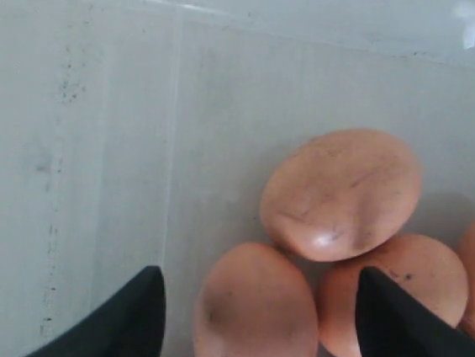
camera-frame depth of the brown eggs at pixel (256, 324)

~12.1 cm.

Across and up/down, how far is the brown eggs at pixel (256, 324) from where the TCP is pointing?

0.3 cm left and 0.8 cm down.

